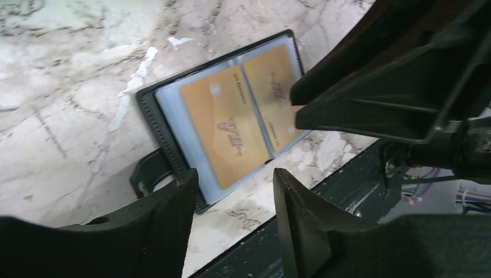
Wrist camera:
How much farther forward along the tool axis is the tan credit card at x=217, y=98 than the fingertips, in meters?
Measured along the approach axis, the fingertips are short of the tan credit card at x=217, y=98 by 0.065 m.

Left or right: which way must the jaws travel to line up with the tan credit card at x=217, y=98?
To grasp the tan credit card at x=217, y=98, the jaws have to slide left.

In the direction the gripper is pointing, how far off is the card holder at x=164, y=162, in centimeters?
In the pointing direction, the distance still to close between the jaws and the card holder at x=164, y=162 is 2.2 cm.

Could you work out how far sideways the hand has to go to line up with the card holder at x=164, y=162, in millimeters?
Lining my fingers up with the card holder at x=164, y=162 takes a sideways move of 52 mm to the left.

